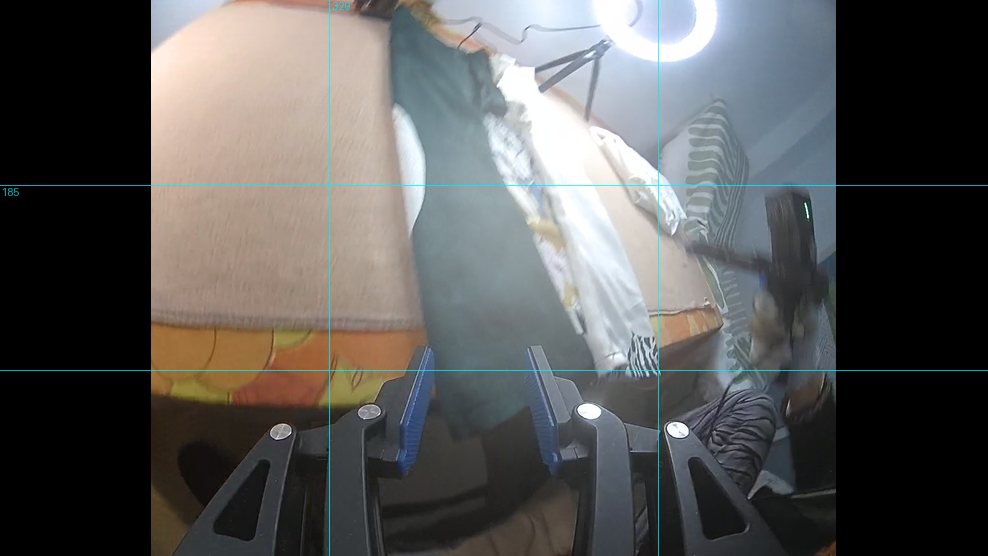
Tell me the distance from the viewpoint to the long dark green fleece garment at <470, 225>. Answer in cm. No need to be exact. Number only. 20
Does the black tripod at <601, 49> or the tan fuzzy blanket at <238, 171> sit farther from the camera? black tripod
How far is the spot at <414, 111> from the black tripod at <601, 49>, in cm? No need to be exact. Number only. 48
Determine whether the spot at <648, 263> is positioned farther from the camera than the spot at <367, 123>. Yes
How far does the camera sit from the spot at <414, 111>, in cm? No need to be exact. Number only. 23
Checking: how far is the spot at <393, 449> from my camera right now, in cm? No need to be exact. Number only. 6
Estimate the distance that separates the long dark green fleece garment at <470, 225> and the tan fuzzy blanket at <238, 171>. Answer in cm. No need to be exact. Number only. 16
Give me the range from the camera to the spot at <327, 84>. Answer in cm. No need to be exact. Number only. 20
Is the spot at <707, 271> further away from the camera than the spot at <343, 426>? Yes
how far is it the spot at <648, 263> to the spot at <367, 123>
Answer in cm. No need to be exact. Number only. 39
